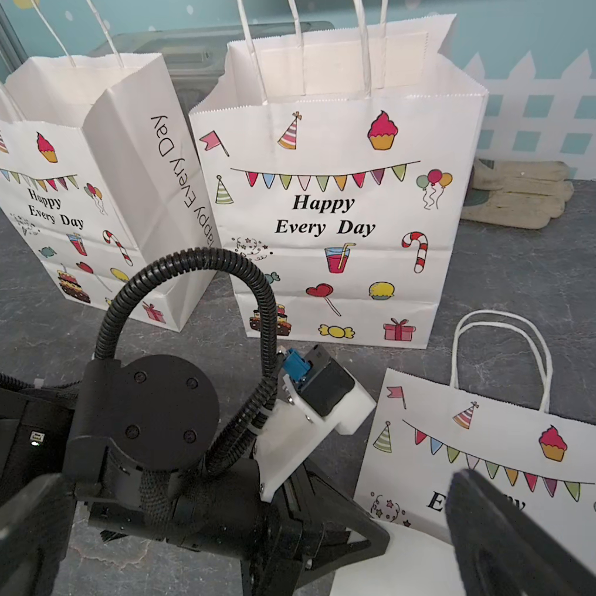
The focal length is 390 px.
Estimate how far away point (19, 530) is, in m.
0.076
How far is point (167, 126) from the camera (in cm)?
43.6
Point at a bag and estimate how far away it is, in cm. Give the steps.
Position in the image: (335, 161)
Edge pixels: (192, 110), (469, 177)
Apparent span = sqrt((469 - 192)^2 + (177 - 110)^2) = 285 px
Actual span: about 21.4 cm
Depth = focal length * actual span / apparent span = 390 * 21.4 / 285 = 29.3 cm
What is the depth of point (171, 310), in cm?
49.4
